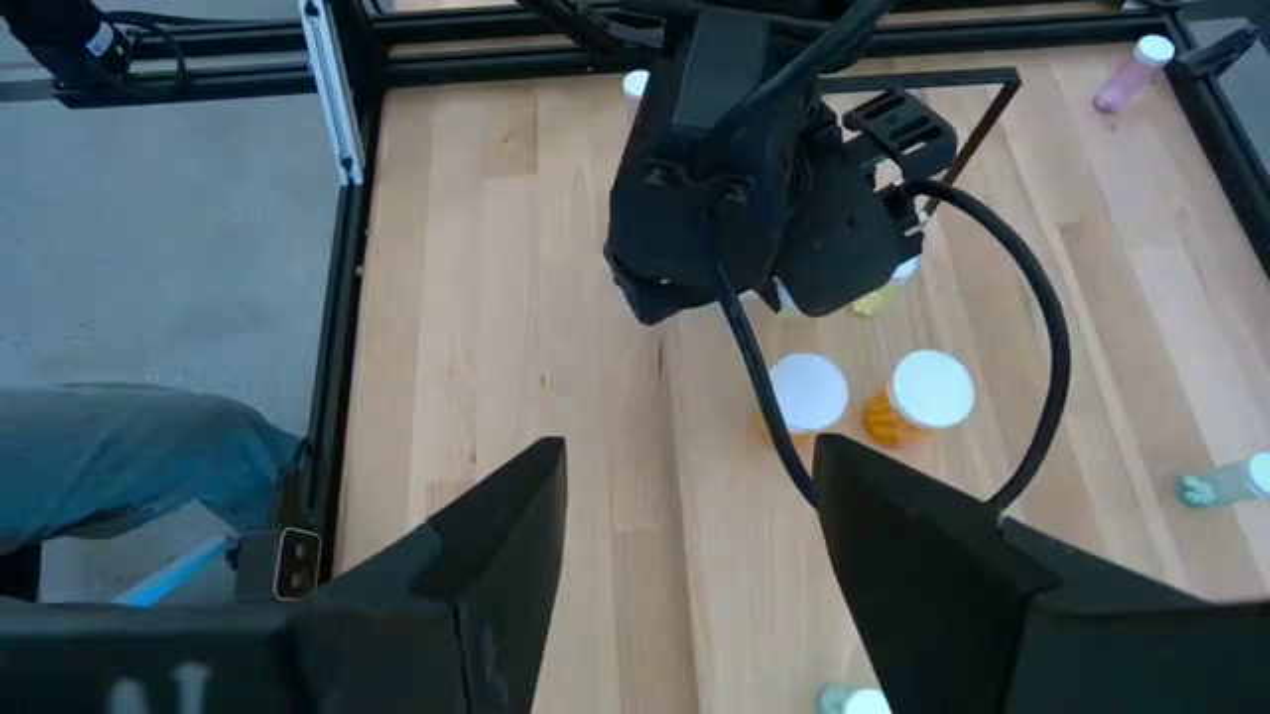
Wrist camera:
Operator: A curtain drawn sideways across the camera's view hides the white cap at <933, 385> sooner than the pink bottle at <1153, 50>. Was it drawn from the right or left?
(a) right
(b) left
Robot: b
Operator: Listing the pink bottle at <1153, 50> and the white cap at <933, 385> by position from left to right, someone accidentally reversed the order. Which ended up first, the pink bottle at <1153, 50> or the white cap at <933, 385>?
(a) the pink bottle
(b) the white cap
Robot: a
